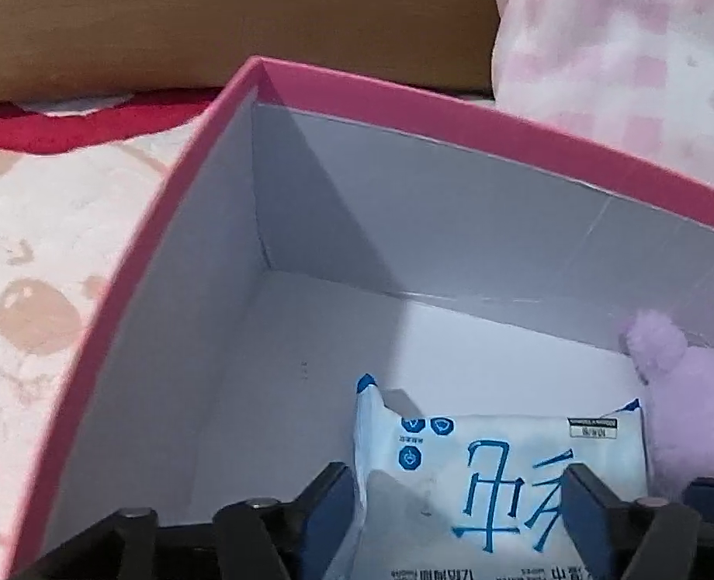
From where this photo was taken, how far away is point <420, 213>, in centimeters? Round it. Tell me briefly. Point <420, 213> sits about 20 centimeters away.
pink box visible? yes
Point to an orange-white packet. I can't tell, because I don't see any orange-white packet.
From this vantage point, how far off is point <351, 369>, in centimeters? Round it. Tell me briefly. Close to 23 centimeters.
